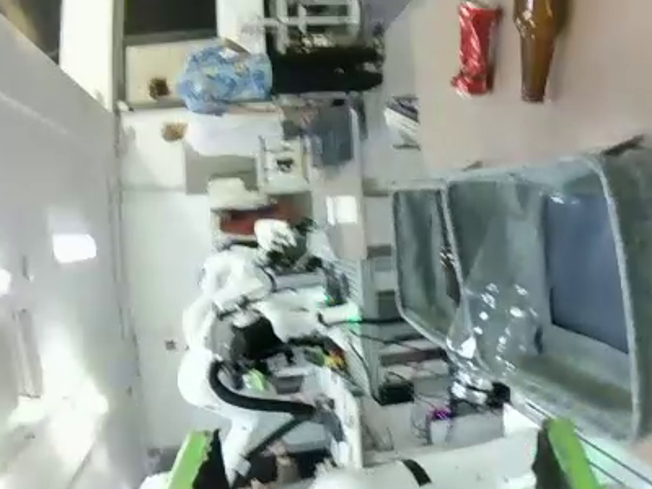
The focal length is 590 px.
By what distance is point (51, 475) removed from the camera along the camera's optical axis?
10.370 feet

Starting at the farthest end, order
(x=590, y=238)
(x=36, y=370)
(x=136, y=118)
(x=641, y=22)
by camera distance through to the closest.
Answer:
(x=136, y=118), (x=36, y=370), (x=590, y=238), (x=641, y=22)

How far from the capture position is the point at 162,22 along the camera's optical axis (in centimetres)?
530.7

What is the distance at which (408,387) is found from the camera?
7.680 ft

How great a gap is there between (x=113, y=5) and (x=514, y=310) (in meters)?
5.478

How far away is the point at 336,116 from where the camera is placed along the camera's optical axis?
230.7cm

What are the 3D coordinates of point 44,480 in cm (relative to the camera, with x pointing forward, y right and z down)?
(305.4, -170.6, 138.1)

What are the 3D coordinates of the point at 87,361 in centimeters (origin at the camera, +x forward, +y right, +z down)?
(423.0, -185.1, 87.8)

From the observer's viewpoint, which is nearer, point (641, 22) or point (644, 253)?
point (644, 253)

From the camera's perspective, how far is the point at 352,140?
229.9 cm

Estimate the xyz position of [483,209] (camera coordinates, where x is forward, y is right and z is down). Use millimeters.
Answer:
(624, 170, -39)

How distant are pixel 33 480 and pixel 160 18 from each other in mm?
4252

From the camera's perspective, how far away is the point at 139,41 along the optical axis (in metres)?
5.322

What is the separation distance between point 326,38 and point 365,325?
3107mm

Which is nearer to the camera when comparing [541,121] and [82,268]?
[541,121]

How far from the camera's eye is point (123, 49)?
5.328 m

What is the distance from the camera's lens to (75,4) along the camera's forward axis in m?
4.926

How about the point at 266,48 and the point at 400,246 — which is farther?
the point at 266,48

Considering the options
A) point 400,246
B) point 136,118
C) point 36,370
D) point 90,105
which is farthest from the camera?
point 136,118

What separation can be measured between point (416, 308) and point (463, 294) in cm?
34.7

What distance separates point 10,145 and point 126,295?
2.632 m

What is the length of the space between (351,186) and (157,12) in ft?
13.240

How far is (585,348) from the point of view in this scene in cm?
54.7
